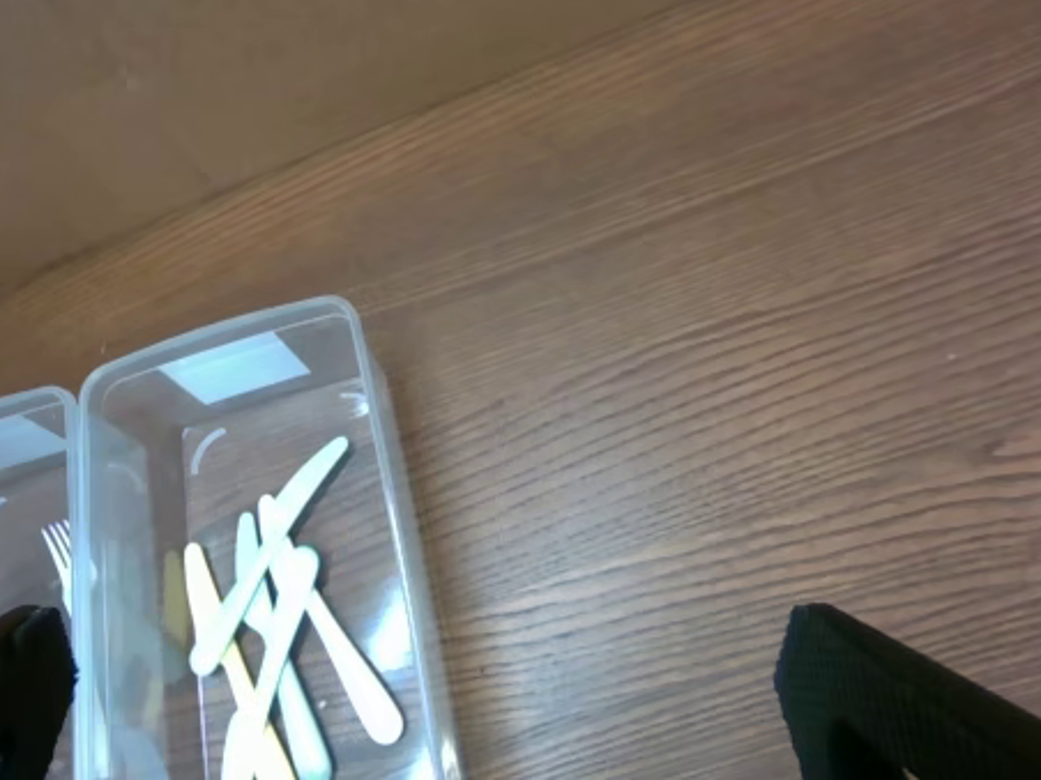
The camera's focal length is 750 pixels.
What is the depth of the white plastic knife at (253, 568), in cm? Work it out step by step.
True size ≈ 16.9 cm
Edges: (194, 668), (332, 440)
Size in the image = √((332 - 194)² + (668 - 440)²) = 267 px
Distance = focal length · true size / size in the image = 750 · 16.9 / 267 = 47.5 cm
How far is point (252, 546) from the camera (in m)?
0.494
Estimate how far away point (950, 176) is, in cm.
46.5
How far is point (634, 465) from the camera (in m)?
0.455
